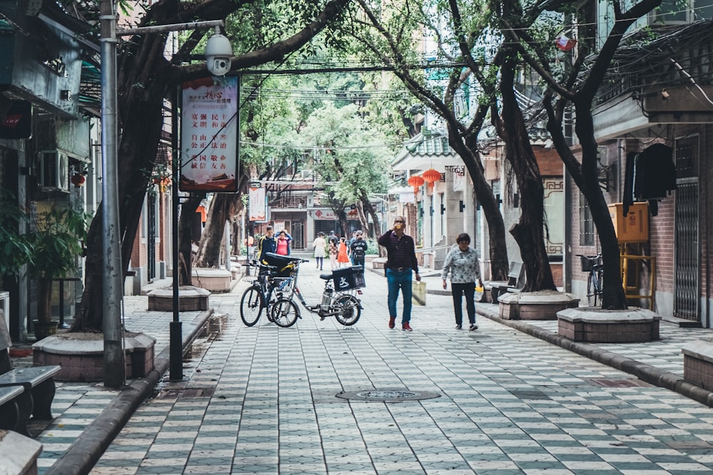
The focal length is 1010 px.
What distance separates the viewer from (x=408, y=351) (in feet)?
49.1

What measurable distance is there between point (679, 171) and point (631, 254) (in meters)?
2.40

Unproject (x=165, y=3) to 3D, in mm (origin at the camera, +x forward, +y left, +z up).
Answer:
(11664, 2199, 2697)

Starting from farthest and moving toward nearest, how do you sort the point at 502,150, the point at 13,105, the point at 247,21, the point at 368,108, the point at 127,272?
the point at 368,108, the point at 502,150, the point at 247,21, the point at 127,272, the point at 13,105

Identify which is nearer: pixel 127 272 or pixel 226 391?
pixel 226 391

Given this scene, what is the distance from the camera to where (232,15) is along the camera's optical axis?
58.4ft

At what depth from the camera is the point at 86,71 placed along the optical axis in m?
15.5

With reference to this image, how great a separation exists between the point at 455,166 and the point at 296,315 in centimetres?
2139

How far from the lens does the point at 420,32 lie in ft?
79.2

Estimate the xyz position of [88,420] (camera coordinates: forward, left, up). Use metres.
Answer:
(8.53, 2.26, -1.55)

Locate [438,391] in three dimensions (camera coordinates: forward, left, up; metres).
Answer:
(10.87, -0.88, -1.65)

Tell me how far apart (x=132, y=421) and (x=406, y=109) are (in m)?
27.6

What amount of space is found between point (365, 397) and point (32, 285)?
853 cm

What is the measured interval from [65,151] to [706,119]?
11.2 m

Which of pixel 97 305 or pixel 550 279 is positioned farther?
pixel 550 279

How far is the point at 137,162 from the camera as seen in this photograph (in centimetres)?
1154

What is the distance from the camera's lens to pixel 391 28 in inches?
903

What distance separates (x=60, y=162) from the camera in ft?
55.5

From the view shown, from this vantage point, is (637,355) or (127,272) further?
(127,272)

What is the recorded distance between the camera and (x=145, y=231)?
3102cm

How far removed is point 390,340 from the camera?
1675 cm

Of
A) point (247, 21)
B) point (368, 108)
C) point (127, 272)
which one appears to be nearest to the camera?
point (127, 272)

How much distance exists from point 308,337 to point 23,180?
17.5ft
